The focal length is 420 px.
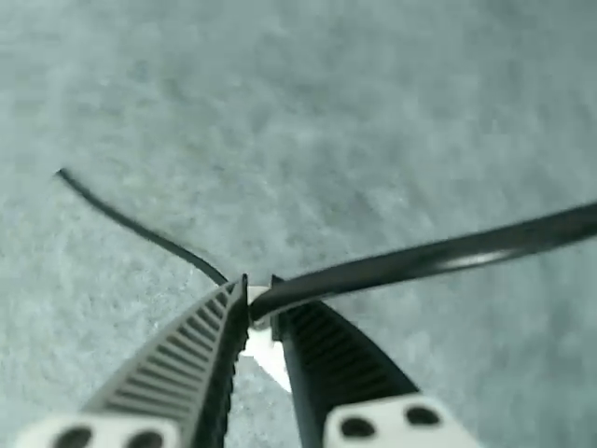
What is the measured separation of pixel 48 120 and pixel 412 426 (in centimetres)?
19.8

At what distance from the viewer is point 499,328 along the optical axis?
186 millimetres

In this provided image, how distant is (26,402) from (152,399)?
22.1 centimetres

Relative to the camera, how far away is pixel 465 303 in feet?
0.608

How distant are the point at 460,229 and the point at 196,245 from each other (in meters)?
0.119

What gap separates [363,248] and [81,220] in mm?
136

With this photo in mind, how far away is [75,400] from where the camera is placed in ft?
0.789

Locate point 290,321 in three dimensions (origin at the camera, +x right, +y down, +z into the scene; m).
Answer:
(0.000, 0.026, 0.110)

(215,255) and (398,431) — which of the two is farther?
(215,255)

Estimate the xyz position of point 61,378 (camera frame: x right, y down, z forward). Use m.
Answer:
(-0.128, 0.088, 0.238)

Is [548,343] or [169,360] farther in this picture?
[548,343]

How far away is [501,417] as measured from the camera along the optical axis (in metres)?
0.193

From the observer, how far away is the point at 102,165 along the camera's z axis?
0.652ft

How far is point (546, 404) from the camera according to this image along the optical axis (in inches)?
7.45

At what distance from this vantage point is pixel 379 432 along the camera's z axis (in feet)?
0.224

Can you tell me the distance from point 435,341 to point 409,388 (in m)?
0.115

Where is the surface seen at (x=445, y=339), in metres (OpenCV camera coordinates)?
(0.069, 0.053, 0.190)

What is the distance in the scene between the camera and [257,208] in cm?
19.2

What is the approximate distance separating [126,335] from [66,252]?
5.2cm

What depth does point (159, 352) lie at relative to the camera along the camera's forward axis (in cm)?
9.5
